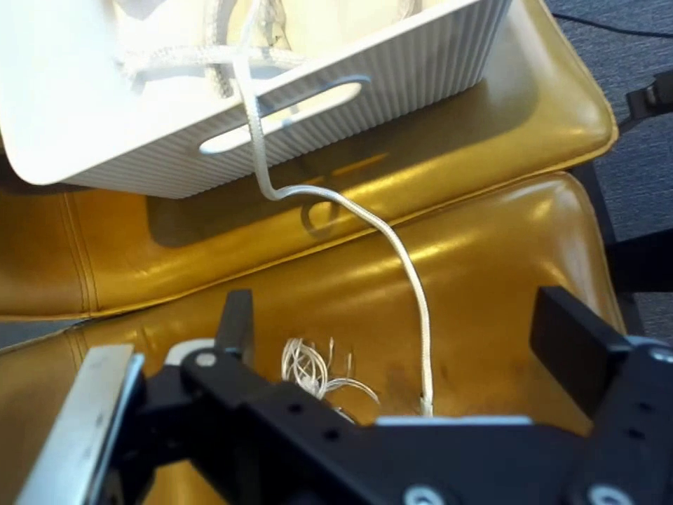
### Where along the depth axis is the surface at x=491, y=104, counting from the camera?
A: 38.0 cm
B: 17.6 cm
A

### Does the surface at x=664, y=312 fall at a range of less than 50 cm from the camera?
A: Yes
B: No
B

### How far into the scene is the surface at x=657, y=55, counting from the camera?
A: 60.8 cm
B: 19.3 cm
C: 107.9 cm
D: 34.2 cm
C

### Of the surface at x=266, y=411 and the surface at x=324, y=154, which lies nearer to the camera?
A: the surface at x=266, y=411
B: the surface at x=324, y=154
A

